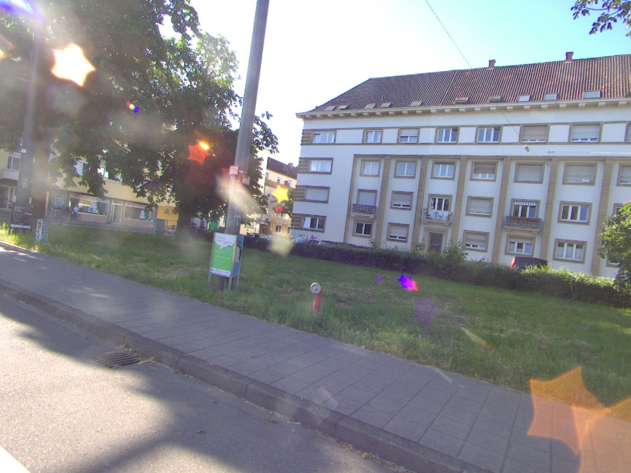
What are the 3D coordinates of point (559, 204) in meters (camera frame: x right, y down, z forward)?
(20.53, -2.58, 32.16)

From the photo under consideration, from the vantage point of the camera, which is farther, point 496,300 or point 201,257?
point 201,257

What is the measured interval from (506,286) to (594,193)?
18.8m

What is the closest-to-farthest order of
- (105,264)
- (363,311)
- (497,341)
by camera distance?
(497,341) → (363,311) → (105,264)

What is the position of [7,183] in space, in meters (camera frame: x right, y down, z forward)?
(-30.37, -4.99, 39.53)

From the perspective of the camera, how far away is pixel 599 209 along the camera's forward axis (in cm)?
3068

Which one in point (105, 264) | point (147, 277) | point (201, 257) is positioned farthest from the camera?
point (201, 257)

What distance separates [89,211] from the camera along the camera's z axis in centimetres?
4670

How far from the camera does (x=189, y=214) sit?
2270 cm

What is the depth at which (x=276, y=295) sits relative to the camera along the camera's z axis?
28.0ft

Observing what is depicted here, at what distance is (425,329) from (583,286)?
47.8 ft

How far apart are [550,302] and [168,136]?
19.6 metres

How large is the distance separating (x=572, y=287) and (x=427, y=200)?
21140 mm

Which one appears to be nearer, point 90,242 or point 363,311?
point 363,311

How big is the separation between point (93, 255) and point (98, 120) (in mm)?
6082

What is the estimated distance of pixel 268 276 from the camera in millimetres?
12397

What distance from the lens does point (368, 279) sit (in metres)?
14.8

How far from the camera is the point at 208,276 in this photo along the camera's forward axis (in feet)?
32.5

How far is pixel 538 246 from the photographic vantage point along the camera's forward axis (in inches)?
1288

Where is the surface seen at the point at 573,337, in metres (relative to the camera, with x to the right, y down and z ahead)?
(5.18, 1.95, 7.62)

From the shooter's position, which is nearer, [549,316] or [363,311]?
[363,311]

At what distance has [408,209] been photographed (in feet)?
126

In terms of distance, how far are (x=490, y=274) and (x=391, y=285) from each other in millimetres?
8085
